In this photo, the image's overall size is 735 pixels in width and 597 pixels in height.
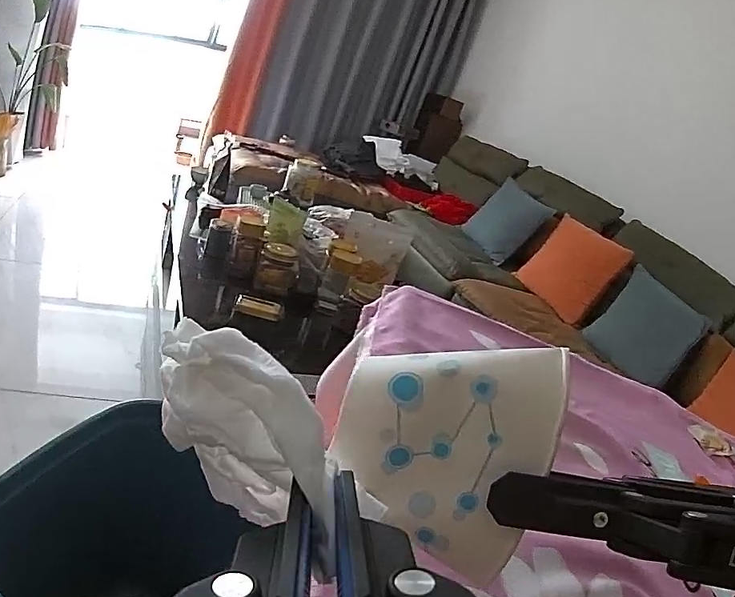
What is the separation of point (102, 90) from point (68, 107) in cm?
30.4

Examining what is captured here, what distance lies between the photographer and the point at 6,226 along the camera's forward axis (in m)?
1.967

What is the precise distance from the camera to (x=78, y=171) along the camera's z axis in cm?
290.0

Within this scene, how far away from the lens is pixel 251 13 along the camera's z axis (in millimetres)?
3153

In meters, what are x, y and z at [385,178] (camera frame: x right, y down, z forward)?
(0.116, -0.727, 2.941)

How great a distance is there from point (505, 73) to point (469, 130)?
1.783 feet

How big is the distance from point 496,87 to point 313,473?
3.799 meters

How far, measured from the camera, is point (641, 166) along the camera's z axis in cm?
224.4

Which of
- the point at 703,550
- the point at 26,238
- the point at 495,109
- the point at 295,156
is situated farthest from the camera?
the point at 495,109

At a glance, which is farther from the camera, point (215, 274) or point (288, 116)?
point (288, 116)

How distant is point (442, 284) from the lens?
6.690ft

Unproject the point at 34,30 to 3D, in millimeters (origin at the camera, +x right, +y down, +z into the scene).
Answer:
(-2110, -1887, 2357)

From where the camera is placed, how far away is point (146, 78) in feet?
10.882

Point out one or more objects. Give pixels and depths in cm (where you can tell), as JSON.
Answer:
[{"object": "teal trash bin", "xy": [51, 526]}, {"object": "sofa", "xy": [678, 269], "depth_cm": 179.9}, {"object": "dark coffee table", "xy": [210, 301], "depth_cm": 112.2}, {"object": "crumpled white tissue", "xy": [239, 426], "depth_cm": 11.6}]

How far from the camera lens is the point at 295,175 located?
1.917 m

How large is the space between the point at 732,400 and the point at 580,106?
2.030 meters

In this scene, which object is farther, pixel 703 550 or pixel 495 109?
pixel 495 109

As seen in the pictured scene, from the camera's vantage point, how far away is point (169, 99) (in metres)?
3.462
